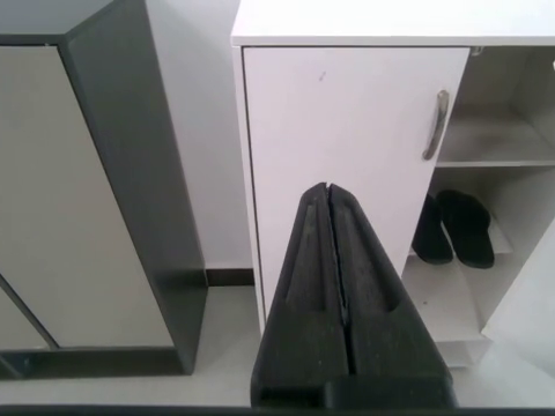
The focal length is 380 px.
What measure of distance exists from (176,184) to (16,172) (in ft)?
1.010

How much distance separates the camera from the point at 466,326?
2.696ft

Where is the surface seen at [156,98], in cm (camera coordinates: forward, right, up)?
(65.8, -20.5, 18.5)

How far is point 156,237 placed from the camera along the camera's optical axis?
0.655 meters

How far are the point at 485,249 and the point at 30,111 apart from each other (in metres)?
0.731

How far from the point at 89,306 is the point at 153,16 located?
507mm

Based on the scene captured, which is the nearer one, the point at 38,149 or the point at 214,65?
the point at 38,149

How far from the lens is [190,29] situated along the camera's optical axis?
64.3 centimetres

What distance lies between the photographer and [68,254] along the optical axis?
1.958ft

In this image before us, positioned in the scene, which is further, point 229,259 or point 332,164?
point 229,259

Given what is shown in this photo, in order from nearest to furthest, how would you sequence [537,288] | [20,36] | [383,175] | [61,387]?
[20,36], [383,175], [537,288], [61,387]

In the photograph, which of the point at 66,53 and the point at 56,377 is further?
the point at 56,377

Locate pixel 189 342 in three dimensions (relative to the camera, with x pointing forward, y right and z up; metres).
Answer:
(0.866, -0.201, -0.304)

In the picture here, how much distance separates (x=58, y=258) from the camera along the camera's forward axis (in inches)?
23.72

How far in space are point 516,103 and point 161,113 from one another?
2.160 feet

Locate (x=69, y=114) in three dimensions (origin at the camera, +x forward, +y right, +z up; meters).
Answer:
(0.435, -0.231, 0.103)

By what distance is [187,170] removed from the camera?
837 mm

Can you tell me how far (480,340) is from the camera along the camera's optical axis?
800 mm

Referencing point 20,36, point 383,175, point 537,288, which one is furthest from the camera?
point 537,288

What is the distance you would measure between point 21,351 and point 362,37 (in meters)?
0.957

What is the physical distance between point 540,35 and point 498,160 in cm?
21.6

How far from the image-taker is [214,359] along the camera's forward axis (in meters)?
0.934

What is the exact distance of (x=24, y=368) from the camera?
0.898 m
